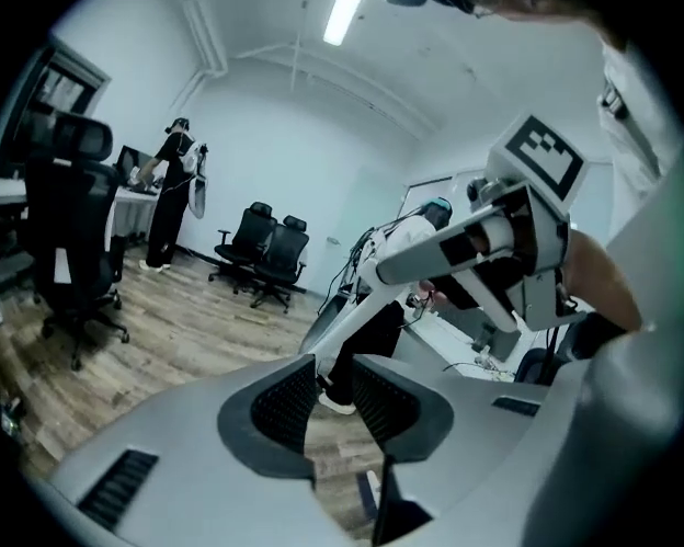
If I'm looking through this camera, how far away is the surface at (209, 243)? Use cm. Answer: Maybe 212.7 cm.
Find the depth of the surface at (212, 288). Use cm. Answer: Roughly 166.2 cm from the viewpoint.
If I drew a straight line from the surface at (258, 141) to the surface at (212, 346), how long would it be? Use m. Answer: Just about 2.667 m.
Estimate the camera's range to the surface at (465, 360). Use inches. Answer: Roughly 27.0 in.
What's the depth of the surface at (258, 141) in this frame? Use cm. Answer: Looks like 190.2 cm.
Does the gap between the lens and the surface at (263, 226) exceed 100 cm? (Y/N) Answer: Y
